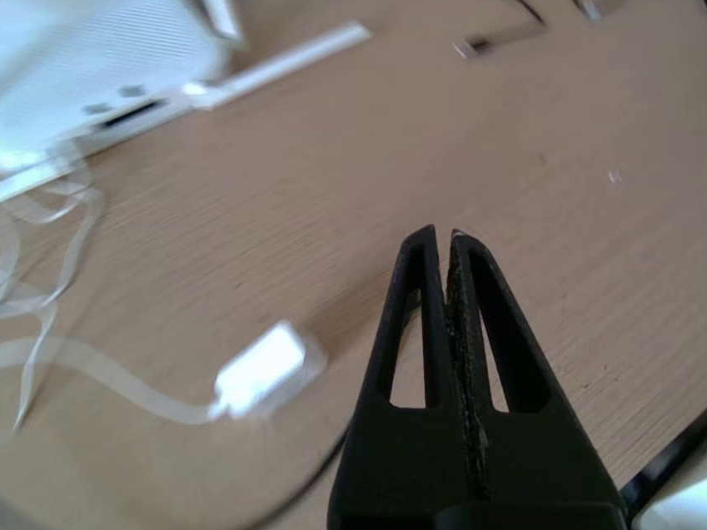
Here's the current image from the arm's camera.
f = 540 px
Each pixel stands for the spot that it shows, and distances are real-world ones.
Pixel (469, 210) and pixel (248, 245) sit about 178 mm from each other.
In the comparison between pixel (669, 81) and pixel (624, 307), the closer to the camera is pixel (624, 307).
The camera is separated from pixel (248, 245) by 427 mm.
The picture puts pixel (469, 210) at a depth of 439 mm.
The depth of pixel (129, 465) is 358 mm.
